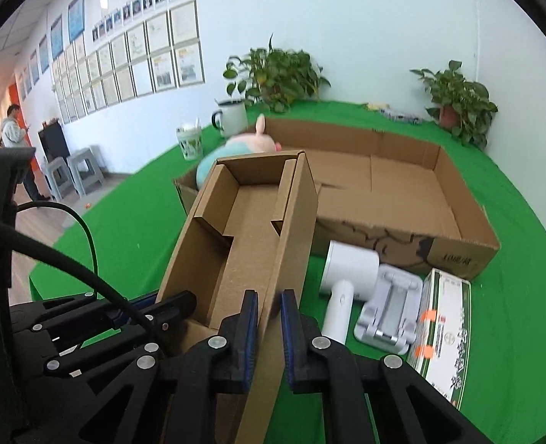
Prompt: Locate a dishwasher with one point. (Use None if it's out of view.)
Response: None

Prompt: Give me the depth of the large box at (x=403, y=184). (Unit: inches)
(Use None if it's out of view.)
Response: Approx. 17.4 in

